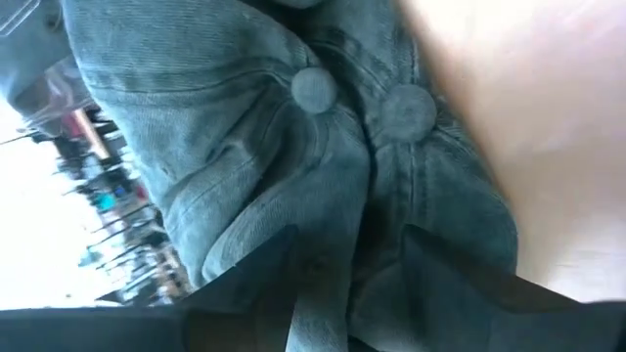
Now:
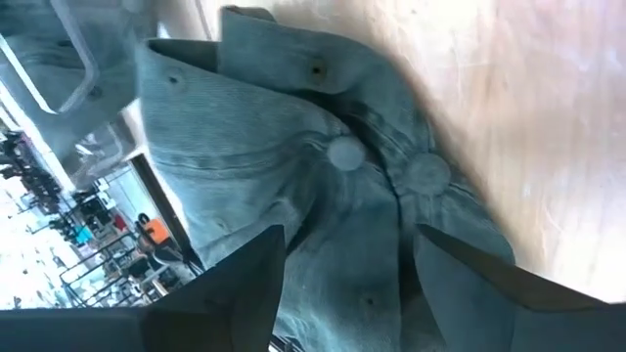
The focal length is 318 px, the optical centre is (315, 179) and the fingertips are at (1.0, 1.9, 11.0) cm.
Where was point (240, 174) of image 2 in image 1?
[176, 101]
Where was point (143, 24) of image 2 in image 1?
out of view
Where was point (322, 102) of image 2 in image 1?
[285, 19]
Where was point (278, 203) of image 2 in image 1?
[231, 148]
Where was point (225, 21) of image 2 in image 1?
out of view
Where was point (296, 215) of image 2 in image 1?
[253, 163]
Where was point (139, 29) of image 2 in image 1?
out of view
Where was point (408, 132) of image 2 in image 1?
[387, 58]
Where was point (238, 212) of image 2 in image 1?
[180, 153]
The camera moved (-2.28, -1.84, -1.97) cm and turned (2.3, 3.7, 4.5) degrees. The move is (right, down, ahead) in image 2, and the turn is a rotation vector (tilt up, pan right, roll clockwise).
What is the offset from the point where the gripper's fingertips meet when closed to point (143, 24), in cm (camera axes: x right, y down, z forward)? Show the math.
In image 1: out of view, so can't triangulate
Depth ≈ 20.2 cm
Right of the camera ≈ -11.1 cm
Down from the camera ≈ -10.0 cm
Offset = (right, down, depth) − fingertips = (-11.1, -10.0, 20.2) − (1.0, 1.9, 11.0) = (-12.1, -11.9, 9.2) cm
Is that point where the fingertips would close? no
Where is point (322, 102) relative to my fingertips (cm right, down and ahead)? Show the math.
In image 1: (285, 19)
Lens distortion: small
With the camera's turn undone = (285, 19) rotated by (-2.3, -3.7, -4.5) degrees = (253, 37)
Disparity in x = 253 − 322 = -69 px
Pixels from centre = 253 − 315 = -62 px
Depth = (focal length × move right − pixels from centre × move ahead) / disparity = (318 × (-2.28) − (-62) × (-1.97)) / (-69) = (-725.04 − 122.14) / (-69) = -847.18 / (-69) = 12.3 cm
Right of the camera = (x − centre x) × depth / focal length = (322 − 315) × 12.3 / 318 = 0.3 cm
Down from the camera = (y − centre y) × depth / focal length = (102 − 179) × 12.3 / 318 = -3.0 cm
Offset = (right, down, depth) − fingertips = (0.3, -3.0, 12.3) − (1.0, 1.9, 11.0) = (-0.7, -4.9, 1.3) cm
Is that point where the fingertips would close? no
